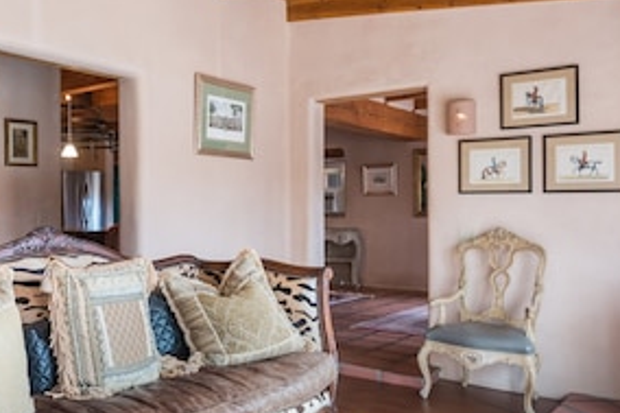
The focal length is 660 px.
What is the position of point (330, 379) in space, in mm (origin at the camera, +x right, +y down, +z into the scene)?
(75, 792, 3142)

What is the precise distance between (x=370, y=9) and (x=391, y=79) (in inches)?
21.1

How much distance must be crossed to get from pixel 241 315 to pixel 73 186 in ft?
27.6

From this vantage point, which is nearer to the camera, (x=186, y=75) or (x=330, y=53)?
(x=186, y=75)

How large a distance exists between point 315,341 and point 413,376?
1702 millimetres

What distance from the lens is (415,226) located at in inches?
376

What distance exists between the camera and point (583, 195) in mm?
4616

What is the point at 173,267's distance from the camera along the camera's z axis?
3456 millimetres

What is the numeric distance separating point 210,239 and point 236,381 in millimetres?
1890

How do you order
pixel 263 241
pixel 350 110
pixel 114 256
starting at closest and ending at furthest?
1. pixel 114 256
2. pixel 263 241
3. pixel 350 110

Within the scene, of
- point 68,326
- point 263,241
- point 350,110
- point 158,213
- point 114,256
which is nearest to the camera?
point 68,326

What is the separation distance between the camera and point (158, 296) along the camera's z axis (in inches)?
120

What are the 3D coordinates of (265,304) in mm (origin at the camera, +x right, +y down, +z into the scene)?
(-219, 455, 3099)

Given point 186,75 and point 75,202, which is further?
point 75,202

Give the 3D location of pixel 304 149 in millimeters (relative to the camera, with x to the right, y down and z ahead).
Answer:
(-72, -442, 5302)

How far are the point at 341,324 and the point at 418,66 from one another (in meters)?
2.77

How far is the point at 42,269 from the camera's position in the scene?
2637 millimetres

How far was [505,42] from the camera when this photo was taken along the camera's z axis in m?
4.80

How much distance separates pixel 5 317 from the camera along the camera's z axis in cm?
199

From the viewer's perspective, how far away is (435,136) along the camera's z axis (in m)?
4.96

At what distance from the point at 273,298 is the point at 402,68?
2425 mm

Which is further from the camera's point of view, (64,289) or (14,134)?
(14,134)

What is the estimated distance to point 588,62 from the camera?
4.61 m
